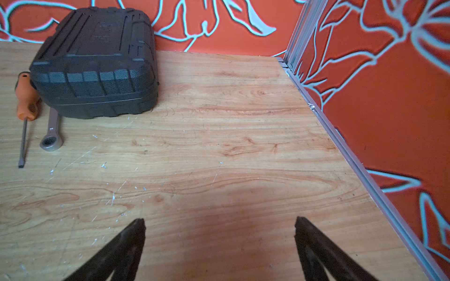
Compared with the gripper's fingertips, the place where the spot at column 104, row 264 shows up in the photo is lower.
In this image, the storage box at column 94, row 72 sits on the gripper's left.
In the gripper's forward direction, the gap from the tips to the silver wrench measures 4 in.
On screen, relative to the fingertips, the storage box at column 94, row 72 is higher.
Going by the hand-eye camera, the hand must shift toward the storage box up.
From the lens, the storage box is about 7 in away.
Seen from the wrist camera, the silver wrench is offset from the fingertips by 8 in to the left.
